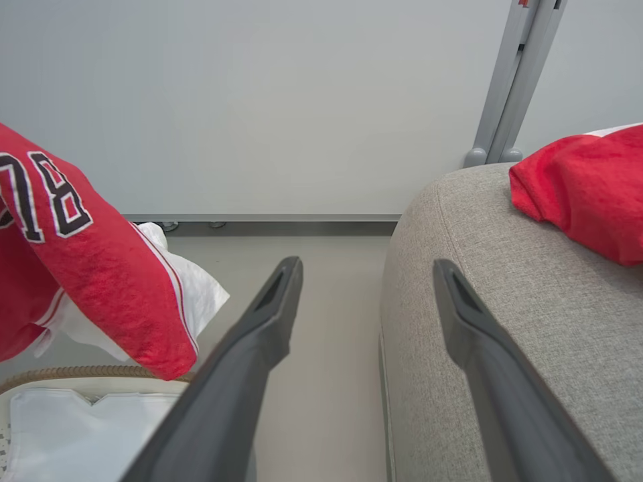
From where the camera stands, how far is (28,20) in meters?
0.50

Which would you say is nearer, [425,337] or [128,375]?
[425,337]

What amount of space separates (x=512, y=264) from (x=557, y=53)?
1.553 ft

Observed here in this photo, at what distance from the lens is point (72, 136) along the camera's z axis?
0.63m

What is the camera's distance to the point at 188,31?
0.50m

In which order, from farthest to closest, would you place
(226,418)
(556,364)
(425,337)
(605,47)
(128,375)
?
(605,47) → (128,375) → (425,337) → (556,364) → (226,418)

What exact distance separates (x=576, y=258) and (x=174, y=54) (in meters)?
0.60

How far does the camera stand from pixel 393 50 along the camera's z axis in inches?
19.82

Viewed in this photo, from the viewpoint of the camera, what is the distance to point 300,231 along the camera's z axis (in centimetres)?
80.3

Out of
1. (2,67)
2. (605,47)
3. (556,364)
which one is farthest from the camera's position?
(2,67)

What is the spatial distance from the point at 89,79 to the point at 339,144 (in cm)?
42.4

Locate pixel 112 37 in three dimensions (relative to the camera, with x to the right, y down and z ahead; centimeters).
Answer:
(-31.6, -31.0, 51.3)

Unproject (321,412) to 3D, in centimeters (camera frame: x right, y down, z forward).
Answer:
(0.1, 25.7, 49.2)

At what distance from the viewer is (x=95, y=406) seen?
0.41 meters

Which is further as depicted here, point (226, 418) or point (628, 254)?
point (628, 254)

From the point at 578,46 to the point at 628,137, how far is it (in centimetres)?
41.0

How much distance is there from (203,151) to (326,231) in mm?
320

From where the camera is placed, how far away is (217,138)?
0.62 metres

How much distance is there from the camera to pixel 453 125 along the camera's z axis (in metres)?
0.58

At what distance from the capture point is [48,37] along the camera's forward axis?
516 millimetres

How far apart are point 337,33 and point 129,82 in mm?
349

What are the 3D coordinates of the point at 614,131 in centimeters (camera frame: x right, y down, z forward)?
(22.2, -8.4, 22.2)

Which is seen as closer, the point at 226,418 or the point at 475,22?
the point at 226,418
